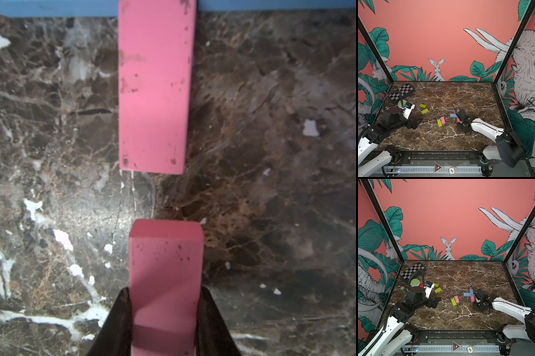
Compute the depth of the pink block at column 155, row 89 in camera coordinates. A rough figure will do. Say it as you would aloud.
Three inches.
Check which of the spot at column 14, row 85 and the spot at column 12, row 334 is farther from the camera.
The spot at column 12, row 334.
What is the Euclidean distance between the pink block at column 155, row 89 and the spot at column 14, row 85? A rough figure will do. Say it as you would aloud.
Three inches.
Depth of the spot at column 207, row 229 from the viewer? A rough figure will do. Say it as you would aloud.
Four inches.
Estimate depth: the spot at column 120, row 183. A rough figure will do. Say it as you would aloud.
Four inches.
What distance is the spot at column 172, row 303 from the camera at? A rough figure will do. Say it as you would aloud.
Three inches.
